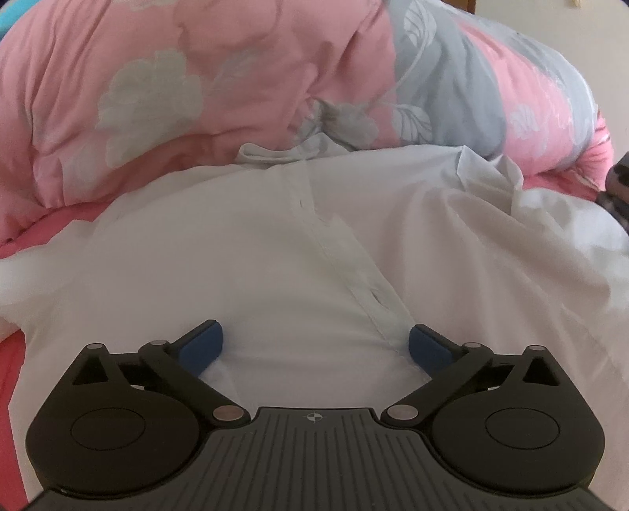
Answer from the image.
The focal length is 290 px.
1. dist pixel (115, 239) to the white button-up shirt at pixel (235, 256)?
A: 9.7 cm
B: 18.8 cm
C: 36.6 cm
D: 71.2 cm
A: 9.7 cm
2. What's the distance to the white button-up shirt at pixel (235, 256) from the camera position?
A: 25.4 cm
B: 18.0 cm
B: 18.0 cm
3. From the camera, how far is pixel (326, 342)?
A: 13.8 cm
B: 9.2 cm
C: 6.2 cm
A: 13.8 cm
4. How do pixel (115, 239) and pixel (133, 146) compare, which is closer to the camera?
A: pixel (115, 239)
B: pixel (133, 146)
A: pixel (115, 239)
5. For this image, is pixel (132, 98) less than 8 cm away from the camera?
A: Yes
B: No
B: No
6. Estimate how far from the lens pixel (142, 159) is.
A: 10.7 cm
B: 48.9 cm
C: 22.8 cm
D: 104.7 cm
C: 22.8 cm
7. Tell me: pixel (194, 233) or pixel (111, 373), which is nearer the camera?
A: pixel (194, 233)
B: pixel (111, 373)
B: pixel (111, 373)
